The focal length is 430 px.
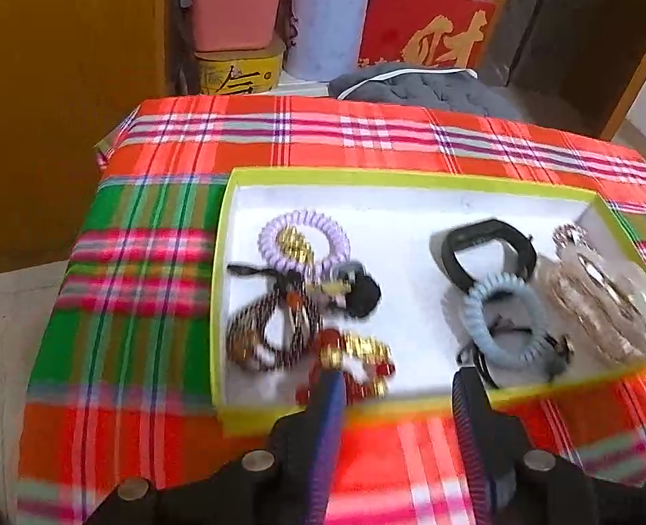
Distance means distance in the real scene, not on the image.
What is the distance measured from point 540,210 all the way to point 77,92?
0.676m

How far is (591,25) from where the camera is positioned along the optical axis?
1.505 metres

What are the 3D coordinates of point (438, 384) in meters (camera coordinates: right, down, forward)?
(0.058, 0.063, 0.206)

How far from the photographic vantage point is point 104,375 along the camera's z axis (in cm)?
19.2

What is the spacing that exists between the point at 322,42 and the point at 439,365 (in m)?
0.904

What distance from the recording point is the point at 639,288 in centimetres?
21.3

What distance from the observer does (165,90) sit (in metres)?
0.644

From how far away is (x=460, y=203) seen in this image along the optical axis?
0.941 ft

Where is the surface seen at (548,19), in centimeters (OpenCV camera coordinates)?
(95.3, -110.7, 147.3)

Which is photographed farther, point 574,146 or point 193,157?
point 574,146

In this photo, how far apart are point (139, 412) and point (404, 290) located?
0.527 feet

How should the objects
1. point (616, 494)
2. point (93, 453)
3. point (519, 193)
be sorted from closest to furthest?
point (616, 494), point (93, 453), point (519, 193)

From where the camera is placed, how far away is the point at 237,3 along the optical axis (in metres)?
0.739

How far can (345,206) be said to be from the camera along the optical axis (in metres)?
0.279

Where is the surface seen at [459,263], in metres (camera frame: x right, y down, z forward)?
(0.087, 0.001, 0.262)

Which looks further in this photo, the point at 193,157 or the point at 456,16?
the point at 456,16

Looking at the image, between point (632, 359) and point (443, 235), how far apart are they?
147mm

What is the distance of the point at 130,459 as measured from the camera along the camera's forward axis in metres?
0.167

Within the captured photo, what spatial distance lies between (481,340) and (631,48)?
1975mm

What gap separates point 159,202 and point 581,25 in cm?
208.7

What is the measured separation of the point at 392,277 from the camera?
0.818ft

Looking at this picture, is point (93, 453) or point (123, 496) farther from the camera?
point (93, 453)

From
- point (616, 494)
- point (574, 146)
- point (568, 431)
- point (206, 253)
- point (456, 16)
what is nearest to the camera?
point (616, 494)
